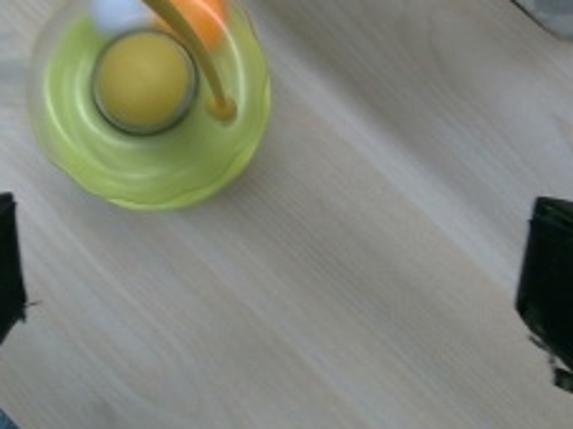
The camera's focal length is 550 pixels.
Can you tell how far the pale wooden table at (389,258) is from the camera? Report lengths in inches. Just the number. 9.5
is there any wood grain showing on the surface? Yes, the pale surface has visible wood grain.
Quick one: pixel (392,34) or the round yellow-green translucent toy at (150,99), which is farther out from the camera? pixel (392,34)
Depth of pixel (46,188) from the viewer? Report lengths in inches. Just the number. 9.1
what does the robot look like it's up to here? It seems to be moving over a table with an open gripper, possibly to pick up the round green item.
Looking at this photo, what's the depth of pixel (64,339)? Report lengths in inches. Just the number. 9.1
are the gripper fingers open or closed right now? Open, wide apart
